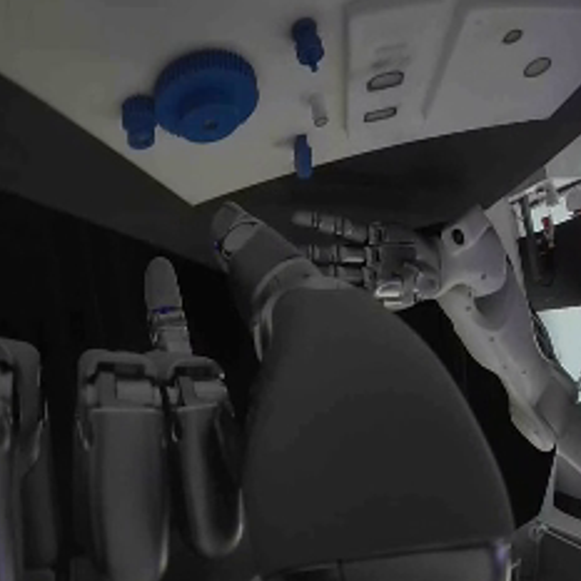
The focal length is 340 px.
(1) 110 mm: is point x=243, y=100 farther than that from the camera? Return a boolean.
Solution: True
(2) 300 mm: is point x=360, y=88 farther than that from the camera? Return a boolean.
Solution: False
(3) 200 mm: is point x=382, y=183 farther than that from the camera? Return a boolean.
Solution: True
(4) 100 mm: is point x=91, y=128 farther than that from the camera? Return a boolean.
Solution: True
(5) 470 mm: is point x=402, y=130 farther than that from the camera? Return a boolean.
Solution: False
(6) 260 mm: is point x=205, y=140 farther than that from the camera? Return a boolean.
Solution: False
